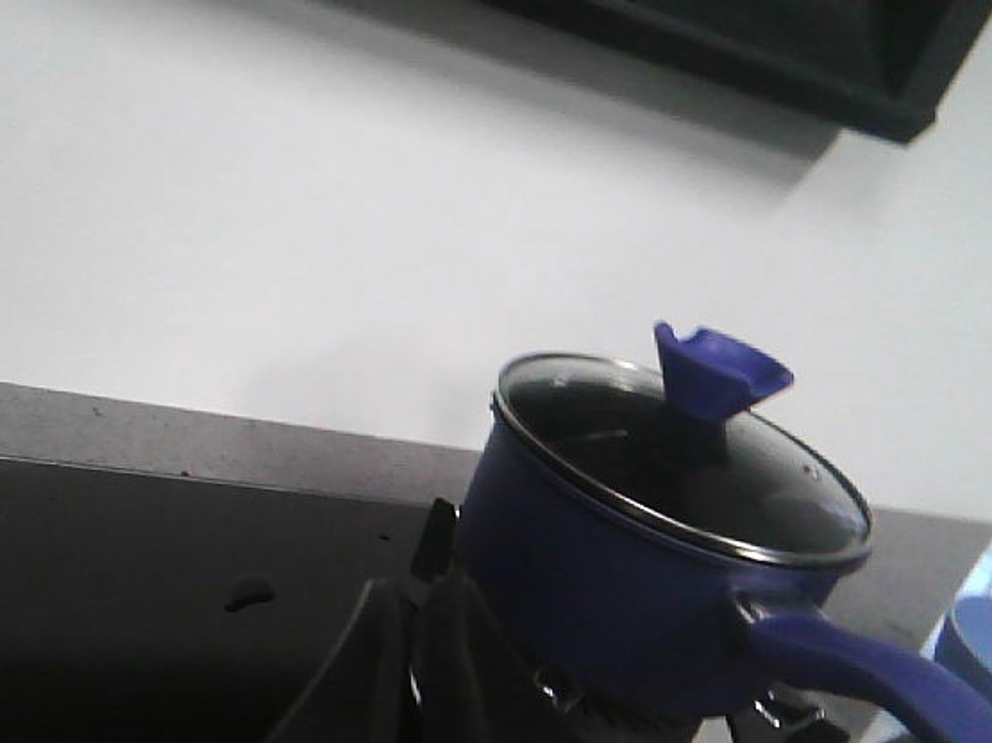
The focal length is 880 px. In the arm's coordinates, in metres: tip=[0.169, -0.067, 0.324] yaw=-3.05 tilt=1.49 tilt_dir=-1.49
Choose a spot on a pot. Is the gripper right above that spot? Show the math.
Pot: pixel (658, 543)
Where the gripper would land: below the picture
Error right in the picture: about 0.106 m
Error up in the picture: about 0.164 m
Picture right, in the arm's axes = (cos(yaw), sin(yaw)) = (cos(-3.05), sin(-3.05)) = (-0.996, -0.091)
Picture up, in the arm's axes = (-sin(yaw), cos(yaw)) = (0.091, -0.996)
Move = error right * picture right + error up * picture up = 0.106 * (-0.996, -0.091) + 0.164 * (0.091, -0.996) = (-0.091, -0.173) m
Goal = tip + move = (0.169, -0.067) + (-0.091, -0.173) = (0.078, -0.240) m
Distance to move = sqrt((-0.091)^2 + (-0.173)^2) = 0.195 m
Lined up (within 0.02 m)? 0.195 >= 0.02, so no
